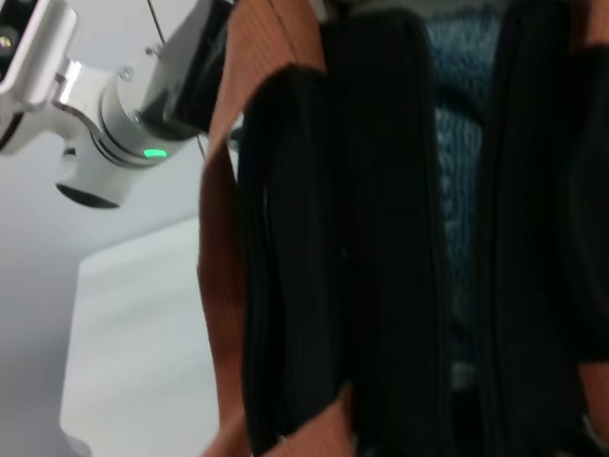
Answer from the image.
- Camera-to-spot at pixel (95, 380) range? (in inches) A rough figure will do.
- Around 24 inches.
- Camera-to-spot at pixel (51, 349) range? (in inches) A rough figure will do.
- Around 33 inches.
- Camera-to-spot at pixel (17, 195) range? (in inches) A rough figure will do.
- Around 31 inches.
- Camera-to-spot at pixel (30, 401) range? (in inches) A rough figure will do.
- Around 34 inches.
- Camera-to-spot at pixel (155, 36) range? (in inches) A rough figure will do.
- Around 31 inches.
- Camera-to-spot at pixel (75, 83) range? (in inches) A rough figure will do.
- Around 15 inches.
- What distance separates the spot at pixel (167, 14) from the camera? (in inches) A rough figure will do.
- Around 31 inches.
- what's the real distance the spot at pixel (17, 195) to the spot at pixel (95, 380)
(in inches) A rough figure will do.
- Around 11 inches.
